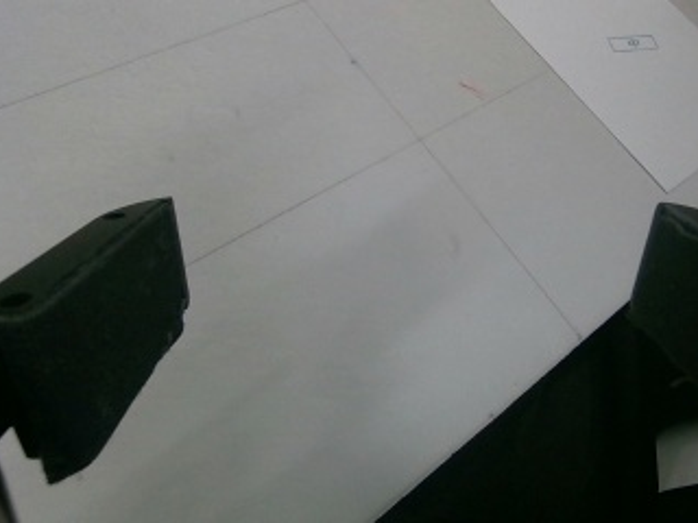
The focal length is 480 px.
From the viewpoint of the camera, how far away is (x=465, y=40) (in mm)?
231

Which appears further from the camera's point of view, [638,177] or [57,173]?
[638,177]

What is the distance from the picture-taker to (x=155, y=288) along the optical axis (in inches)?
3.23

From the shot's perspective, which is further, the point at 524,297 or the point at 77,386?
the point at 524,297

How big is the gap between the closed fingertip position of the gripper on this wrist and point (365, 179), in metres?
0.092

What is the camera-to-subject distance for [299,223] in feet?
0.601

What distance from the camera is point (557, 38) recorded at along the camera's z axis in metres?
0.240

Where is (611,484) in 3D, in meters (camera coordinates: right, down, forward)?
(0.094, 0.080, 0.162)

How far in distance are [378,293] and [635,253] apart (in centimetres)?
11.7

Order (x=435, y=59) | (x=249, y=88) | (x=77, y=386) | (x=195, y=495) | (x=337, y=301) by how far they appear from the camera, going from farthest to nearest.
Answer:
(x=435, y=59), (x=249, y=88), (x=337, y=301), (x=195, y=495), (x=77, y=386)

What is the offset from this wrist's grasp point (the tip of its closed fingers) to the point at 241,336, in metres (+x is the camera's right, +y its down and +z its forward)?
(-0.048, 0.030, 0.057)

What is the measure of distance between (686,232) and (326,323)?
119mm

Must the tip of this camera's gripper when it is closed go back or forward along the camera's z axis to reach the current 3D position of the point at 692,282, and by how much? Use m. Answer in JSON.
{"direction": "back", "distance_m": 0.037}

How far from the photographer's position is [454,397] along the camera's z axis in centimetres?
16.6

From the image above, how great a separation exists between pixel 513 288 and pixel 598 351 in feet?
0.137

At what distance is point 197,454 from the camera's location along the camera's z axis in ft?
0.491

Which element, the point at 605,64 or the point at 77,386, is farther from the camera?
the point at 605,64

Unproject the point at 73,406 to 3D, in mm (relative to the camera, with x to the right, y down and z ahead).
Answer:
(-36, 19, 65)

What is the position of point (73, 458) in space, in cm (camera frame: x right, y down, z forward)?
(-3.7, 2.7, 6.6)

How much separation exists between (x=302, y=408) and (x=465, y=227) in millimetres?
95

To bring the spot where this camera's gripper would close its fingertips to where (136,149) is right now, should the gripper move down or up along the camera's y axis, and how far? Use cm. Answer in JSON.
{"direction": "up", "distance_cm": 3.8}

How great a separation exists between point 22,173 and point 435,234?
0.153 meters

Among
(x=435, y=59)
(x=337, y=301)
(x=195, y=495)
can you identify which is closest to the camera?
(x=195, y=495)

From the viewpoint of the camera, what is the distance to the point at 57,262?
0.224ft

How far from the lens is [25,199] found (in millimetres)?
172

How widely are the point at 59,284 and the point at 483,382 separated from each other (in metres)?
0.143

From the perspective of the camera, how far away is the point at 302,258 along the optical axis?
178 mm
